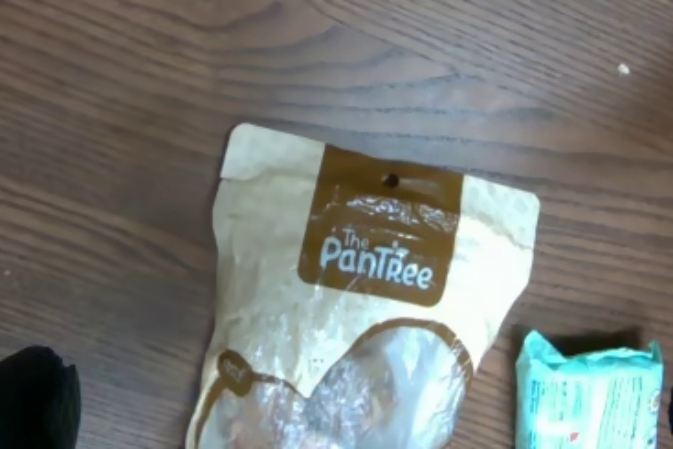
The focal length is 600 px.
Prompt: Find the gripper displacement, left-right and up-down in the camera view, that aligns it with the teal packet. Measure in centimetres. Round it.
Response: 11 cm to the right, 15 cm down

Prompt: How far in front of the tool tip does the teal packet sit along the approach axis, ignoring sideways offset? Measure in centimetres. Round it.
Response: 14 cm

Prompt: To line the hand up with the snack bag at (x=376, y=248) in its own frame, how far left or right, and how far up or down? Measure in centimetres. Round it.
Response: 1 cm to the right, 8 cm down

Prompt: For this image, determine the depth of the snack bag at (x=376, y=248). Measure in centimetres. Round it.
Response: 27 cm

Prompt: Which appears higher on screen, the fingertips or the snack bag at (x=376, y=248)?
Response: the snack bag at (x=376, y=248)

